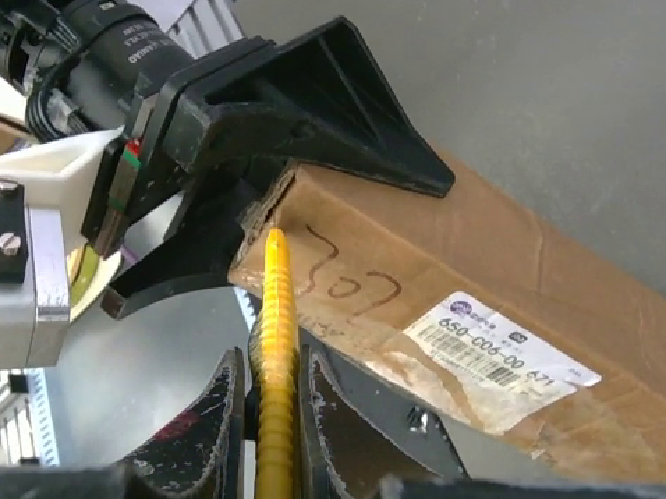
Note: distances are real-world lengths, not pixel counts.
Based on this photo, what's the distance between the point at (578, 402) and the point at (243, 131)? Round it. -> roughly 18 centimetres
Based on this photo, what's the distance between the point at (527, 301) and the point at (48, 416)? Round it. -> roughly 66 centimetres
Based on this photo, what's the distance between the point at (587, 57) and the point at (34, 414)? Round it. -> roughly 74 centimetres
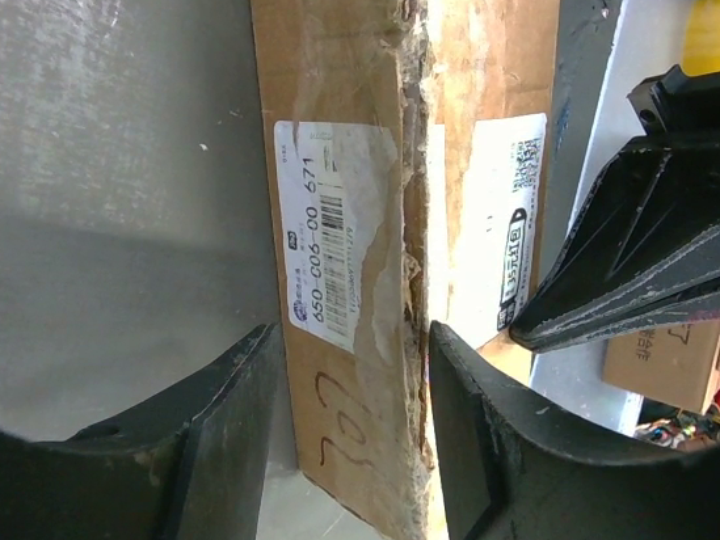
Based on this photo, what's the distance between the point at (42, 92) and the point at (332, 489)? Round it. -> roughly 18 centimetres
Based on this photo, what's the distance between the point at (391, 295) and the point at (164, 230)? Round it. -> roughly 7 centimetres
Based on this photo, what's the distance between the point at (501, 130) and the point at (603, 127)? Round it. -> roughly 31 centimetres
